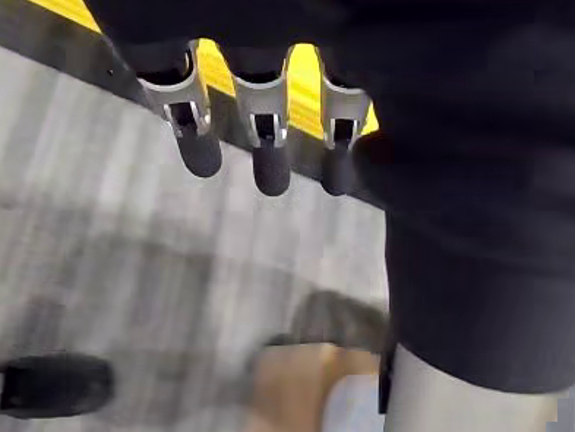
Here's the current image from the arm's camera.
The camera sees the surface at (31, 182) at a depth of 580 mm.
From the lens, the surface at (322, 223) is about 702 mm away.
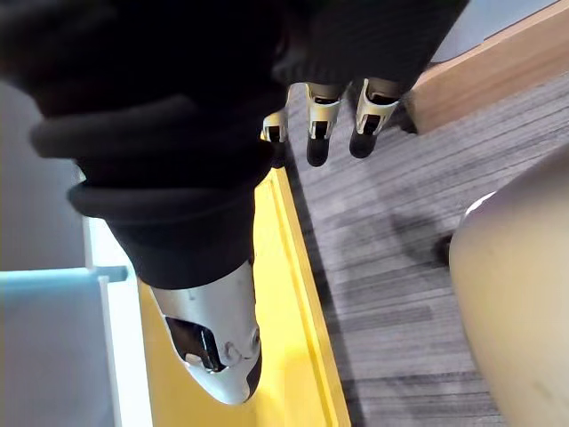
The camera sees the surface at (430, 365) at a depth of 529 mm.
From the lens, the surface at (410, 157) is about 598 mm away.
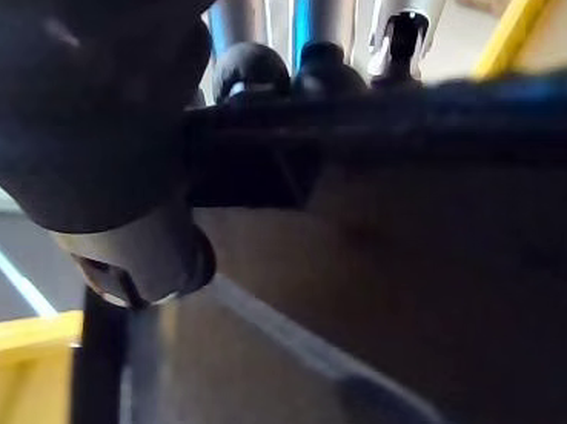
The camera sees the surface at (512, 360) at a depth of 83 mm.
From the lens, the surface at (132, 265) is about 86 mm away.
